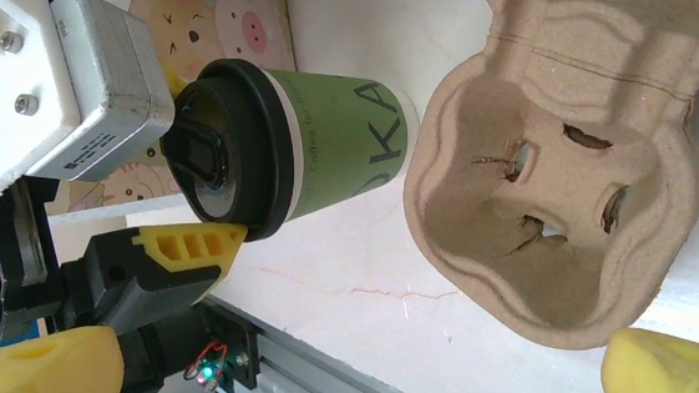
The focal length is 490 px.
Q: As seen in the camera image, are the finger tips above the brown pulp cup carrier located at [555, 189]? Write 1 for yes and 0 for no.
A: 0.
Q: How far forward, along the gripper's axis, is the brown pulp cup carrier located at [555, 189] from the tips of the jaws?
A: 126 millimetres.
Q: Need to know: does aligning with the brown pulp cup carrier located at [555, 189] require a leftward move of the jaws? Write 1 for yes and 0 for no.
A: 0
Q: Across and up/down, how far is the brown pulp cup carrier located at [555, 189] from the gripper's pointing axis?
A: 87 millimetres to the right; 31 millimetres down.
